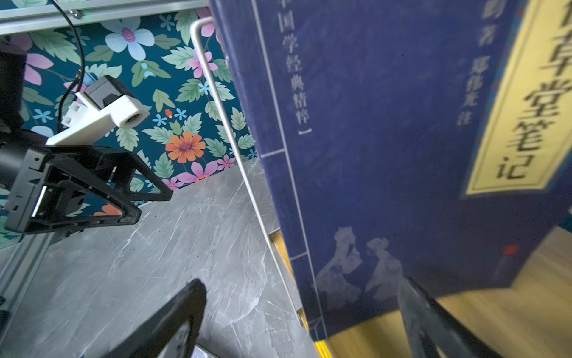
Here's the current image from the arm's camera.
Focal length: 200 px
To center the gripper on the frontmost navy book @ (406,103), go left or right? Right
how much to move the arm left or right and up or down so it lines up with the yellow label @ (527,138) Right by 0.093 m, up by 0.063 m
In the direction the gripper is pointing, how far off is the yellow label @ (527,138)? 0.016 m
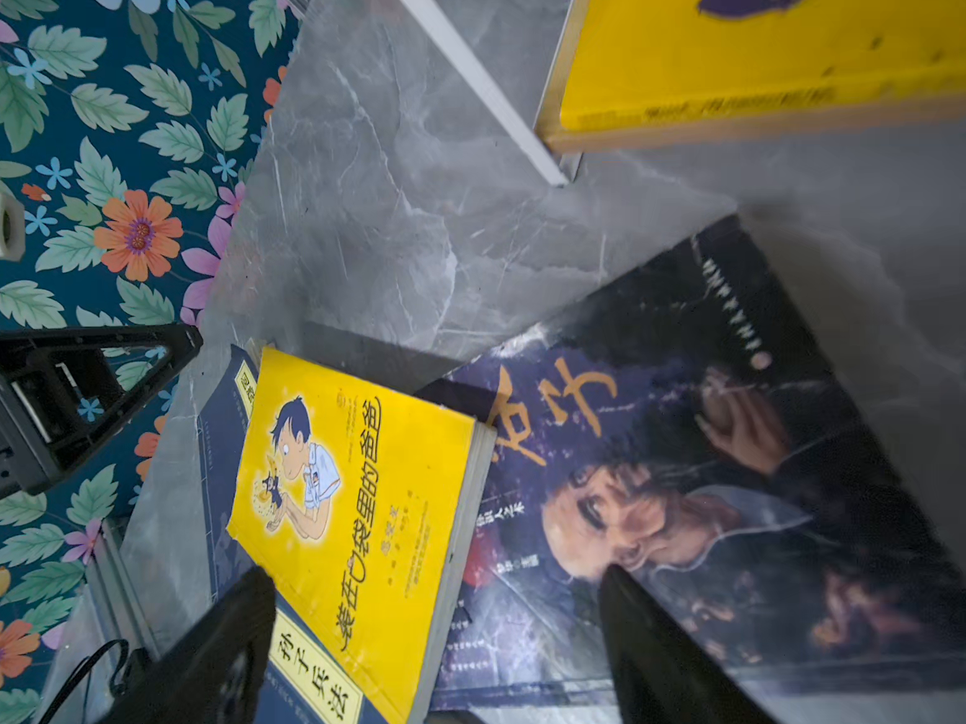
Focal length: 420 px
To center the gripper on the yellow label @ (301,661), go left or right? Left
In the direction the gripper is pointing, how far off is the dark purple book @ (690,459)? 0.063 m
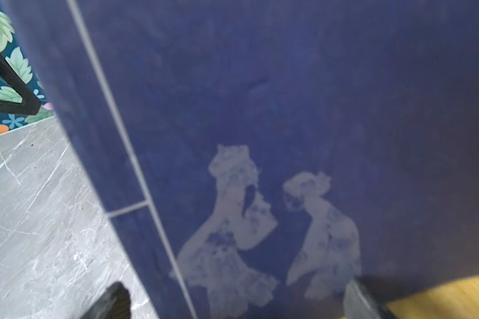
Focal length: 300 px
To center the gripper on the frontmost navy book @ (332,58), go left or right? Right
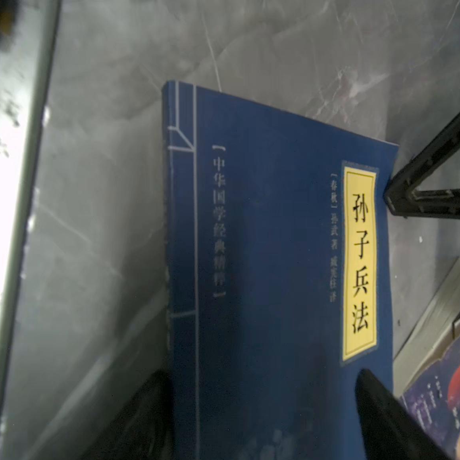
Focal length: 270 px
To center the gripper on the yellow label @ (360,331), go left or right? Right
